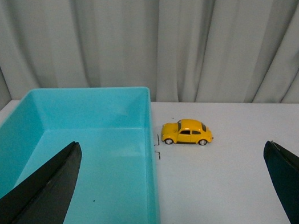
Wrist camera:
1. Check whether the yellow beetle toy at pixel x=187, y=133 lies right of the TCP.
Yes.
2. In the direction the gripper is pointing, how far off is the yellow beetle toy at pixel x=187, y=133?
0.277 m.
